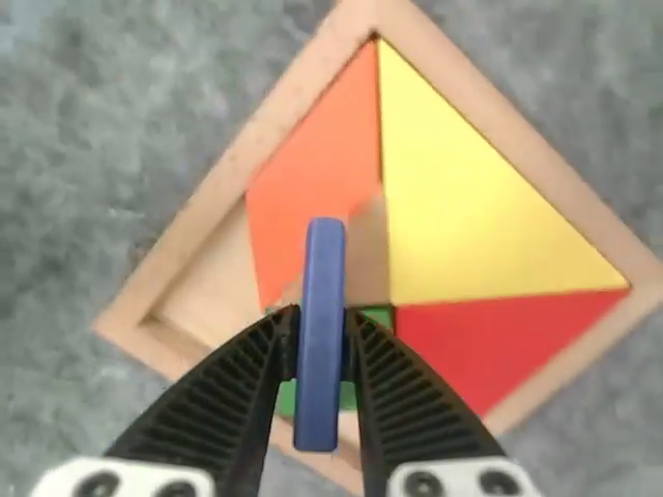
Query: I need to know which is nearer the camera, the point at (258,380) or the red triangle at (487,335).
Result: the point at (258,380)
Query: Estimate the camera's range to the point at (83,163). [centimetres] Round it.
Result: 13 cm
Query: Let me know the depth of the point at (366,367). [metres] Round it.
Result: 0.10 m
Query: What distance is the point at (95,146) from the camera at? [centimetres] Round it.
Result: 13 cm
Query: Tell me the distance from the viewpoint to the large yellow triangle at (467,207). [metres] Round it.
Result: 0.13 m
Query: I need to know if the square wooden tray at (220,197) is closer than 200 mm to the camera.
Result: yes
